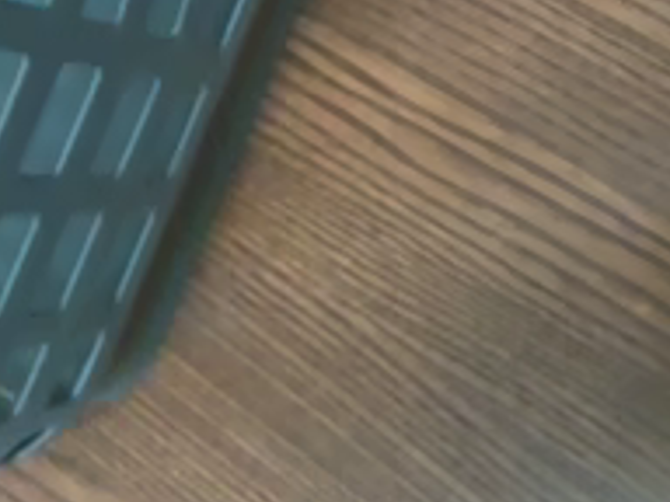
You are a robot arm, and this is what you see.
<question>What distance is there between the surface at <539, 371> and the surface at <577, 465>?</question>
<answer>Straight line: 1.1 inches.</answer>
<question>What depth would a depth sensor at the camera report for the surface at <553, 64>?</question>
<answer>It's about 12.3 inches away.</answer>
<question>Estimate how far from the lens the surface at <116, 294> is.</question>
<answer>Around 13.0 inches.</answer>
